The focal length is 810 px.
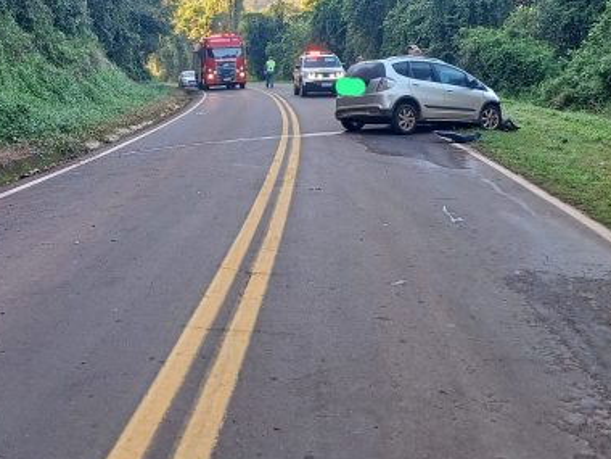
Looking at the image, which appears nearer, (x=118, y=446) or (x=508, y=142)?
(x=118, y=446)

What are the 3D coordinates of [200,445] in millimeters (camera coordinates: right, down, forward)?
(-486, 963, 3755)

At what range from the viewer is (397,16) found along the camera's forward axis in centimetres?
4734

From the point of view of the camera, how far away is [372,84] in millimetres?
17320

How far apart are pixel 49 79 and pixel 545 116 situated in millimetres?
13466

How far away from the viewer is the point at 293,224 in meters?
8.38

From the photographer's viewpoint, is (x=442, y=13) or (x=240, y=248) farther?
(x=442, y=13)

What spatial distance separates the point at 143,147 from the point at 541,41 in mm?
20835

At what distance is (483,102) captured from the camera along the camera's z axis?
59.0 ft

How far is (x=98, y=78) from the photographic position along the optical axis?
1115 inches

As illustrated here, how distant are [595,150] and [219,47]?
103ft

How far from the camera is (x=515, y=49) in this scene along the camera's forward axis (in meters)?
30.7

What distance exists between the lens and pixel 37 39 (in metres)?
24.5

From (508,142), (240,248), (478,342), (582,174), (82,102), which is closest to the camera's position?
(478,342)

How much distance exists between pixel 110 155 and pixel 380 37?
137ft

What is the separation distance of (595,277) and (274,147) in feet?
29.2

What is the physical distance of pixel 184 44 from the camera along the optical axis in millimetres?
69940

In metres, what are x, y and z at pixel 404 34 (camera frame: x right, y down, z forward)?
(5.56, -11.07, 45.67)

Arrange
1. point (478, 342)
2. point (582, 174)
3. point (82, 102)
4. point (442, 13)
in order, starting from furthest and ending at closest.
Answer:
1. point (442, 13)
2. point (82, 102)
3. point (582, 174)
4. point (478, 342)

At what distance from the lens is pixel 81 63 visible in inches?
1063

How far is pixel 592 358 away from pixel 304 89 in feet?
96.0

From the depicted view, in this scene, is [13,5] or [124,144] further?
[13,5]

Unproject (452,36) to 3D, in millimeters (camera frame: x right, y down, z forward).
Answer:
(7148, -9504, 39741)
